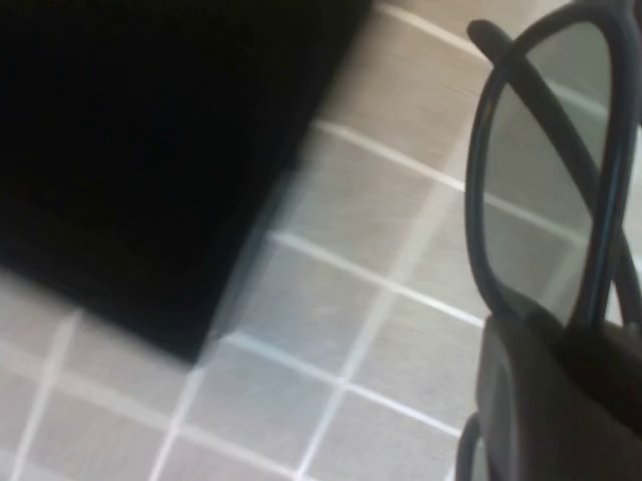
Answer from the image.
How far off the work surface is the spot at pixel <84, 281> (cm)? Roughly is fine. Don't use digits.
Zero centimetres.
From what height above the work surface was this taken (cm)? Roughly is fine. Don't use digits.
Twenty-one centimetres.
